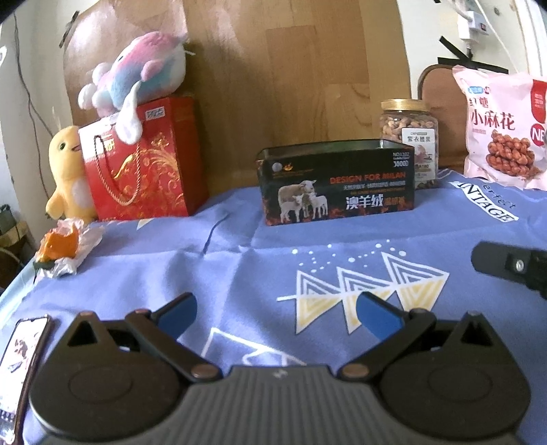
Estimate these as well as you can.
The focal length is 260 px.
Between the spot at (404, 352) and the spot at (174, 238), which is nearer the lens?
the spot at (404, 352)

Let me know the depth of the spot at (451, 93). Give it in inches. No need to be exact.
14 inches

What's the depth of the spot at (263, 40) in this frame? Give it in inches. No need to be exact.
14 inches

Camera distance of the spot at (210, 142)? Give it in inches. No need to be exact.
18 inches

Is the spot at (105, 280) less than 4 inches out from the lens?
no

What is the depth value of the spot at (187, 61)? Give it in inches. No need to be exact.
15 inches

